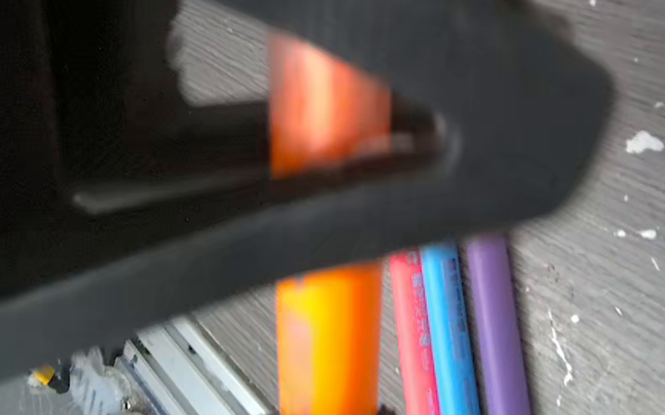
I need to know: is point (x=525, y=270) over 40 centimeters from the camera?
No
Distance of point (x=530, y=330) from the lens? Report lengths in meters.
Around 0.220 meters
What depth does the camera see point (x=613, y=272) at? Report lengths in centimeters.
Around 19.9 centimeters
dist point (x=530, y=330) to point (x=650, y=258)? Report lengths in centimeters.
Around 5.1 centimeters
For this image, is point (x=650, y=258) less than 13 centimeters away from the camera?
No
